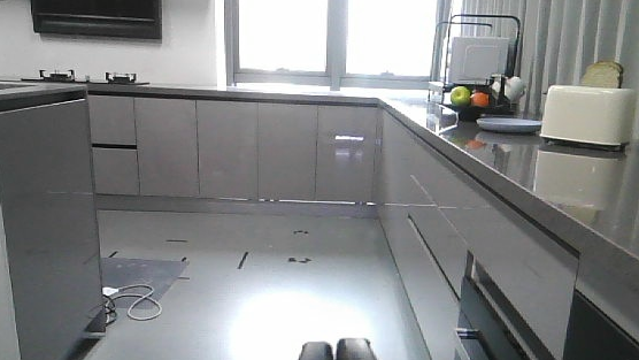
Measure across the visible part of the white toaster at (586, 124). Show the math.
True size ≈ 14.7 cm
Endpoints: (585, 144), (590, 87)
Size in pixels = √((590 − 585)² + (144 − 87)²) = 57 px
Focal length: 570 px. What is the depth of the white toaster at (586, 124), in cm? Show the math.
Depth = focal length × true size ÷ size in pixels = 570 × 14.7 ÷ 57 = 147.0 cm
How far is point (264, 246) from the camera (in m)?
3.263
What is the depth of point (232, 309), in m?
2.413
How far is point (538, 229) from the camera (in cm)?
93.2
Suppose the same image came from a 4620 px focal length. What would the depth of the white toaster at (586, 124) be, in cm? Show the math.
Depth = focal length × true size ÷ size in pixels = 4620 × 14.7 ÷ 57 = 1191.5 cm
